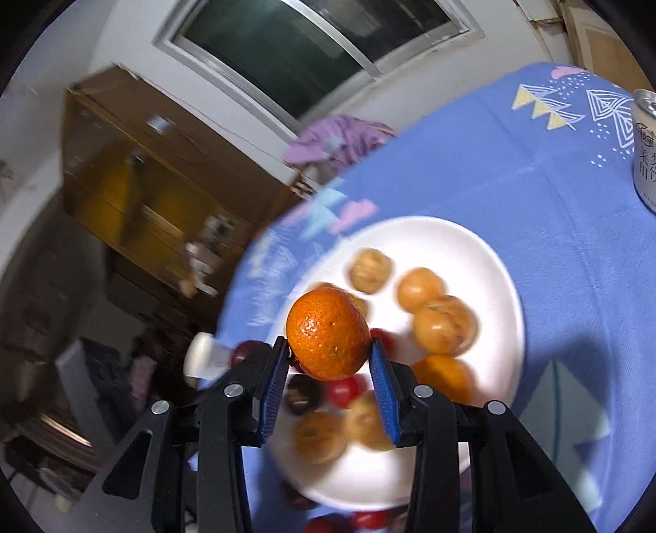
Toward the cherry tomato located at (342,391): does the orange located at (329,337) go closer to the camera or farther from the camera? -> Farther.
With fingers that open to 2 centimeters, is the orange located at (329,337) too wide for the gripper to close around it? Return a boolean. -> True
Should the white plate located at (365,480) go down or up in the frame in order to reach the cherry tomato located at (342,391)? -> Up.
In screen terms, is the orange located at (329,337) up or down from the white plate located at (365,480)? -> Up.
